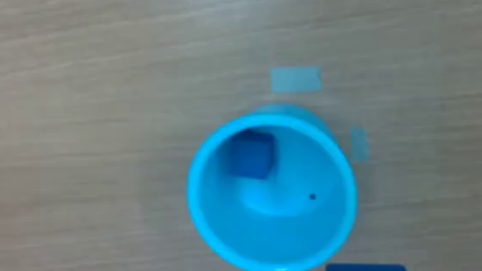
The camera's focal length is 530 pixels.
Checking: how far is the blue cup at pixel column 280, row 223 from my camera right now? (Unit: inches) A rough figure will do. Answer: Depth: 14 inches.
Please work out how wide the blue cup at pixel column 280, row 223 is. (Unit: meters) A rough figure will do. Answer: Best guess: 0.10 meters.
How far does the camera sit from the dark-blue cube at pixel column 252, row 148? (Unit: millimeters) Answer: 347 millimeters.
